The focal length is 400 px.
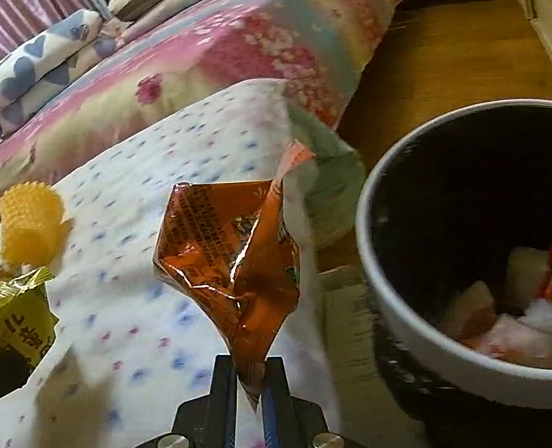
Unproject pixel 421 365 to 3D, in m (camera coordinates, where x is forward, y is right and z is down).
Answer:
(0.149, 0.062, 0.057)

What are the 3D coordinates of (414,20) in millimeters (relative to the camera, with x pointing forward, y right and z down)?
(1557, 637, -935)

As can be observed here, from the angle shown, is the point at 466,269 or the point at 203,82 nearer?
the point at 466,269

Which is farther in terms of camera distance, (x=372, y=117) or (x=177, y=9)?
(x=177, y=9)

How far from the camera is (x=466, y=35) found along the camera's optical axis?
1.29 metres

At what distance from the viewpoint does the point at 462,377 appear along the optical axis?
0.421ft

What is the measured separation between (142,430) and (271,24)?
0.81 m

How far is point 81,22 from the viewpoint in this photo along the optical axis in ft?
4.68

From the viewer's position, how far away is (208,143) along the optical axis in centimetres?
29.9

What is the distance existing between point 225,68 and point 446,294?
54.5 cm

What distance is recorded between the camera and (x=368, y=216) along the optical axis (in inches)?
7.54

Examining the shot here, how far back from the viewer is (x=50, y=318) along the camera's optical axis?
17.6 cm

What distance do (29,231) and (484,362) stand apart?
31.3cm

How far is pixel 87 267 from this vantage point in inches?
9.61

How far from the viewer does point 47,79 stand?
1420mm

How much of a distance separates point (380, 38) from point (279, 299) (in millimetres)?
1403

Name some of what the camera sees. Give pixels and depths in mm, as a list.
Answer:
- trash bin [389, 235]: 200 mm
- orange wrapper [229, 261]: 111 mm

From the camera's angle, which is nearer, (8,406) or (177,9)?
(8,406)
